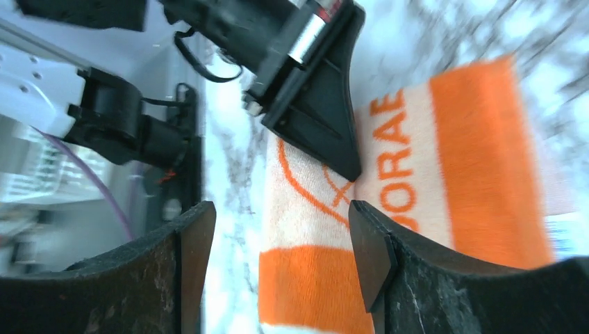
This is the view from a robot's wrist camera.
Question: In this photo, is the gripper on the left or the right side of the small white tag at (567, 229)?
Answer: left

Question: The towel at (455, 177) stays put; if you carried the small white tag at (567, 229) there, would you move it right or left across the image?
Answer: left

Question: Relative to the photo, should the towel at (455, 177) be pushed down or up so it arrives at the small white tag at (567, 229)?
Answer: down

